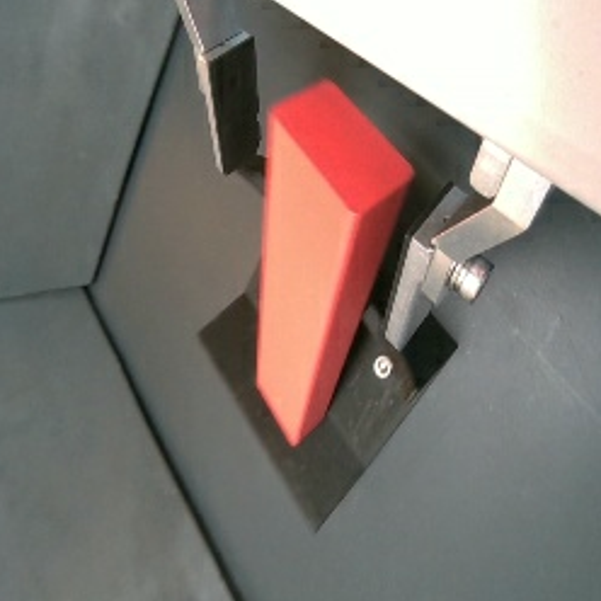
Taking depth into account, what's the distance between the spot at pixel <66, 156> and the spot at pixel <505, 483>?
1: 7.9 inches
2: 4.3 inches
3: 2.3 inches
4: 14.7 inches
4

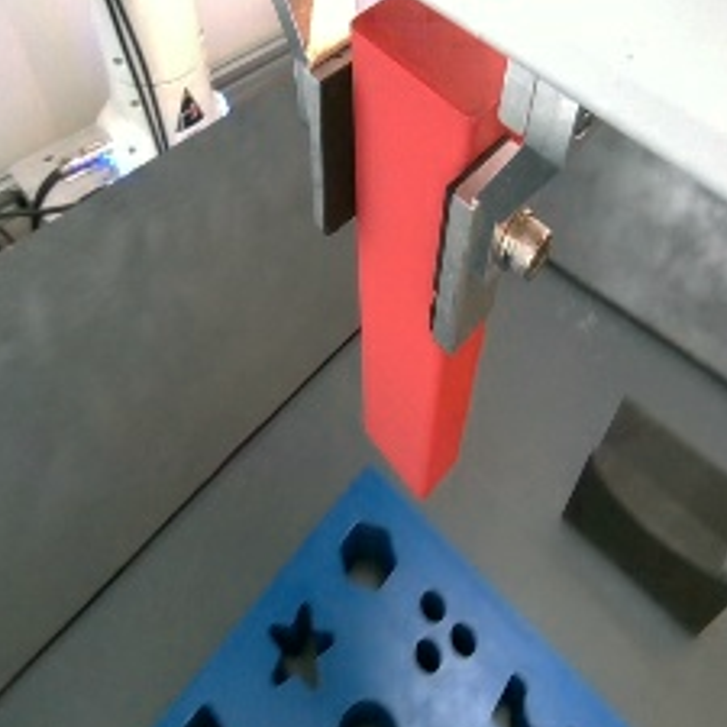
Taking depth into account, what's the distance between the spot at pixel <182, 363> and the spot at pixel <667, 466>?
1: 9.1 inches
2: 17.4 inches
2

